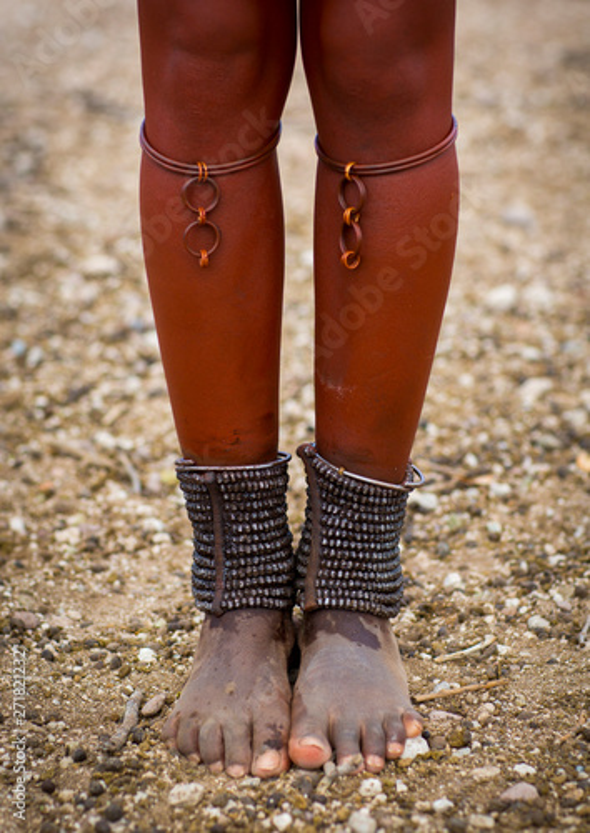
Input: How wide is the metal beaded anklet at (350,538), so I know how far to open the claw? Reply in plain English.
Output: To fit around the metal beaded anklet at (350,538), the fingers should spread 0.076 m.
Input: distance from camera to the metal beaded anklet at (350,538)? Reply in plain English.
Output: The distance from the camera to the metal beaded anklet at (350,538) comes out to 1.026 m.
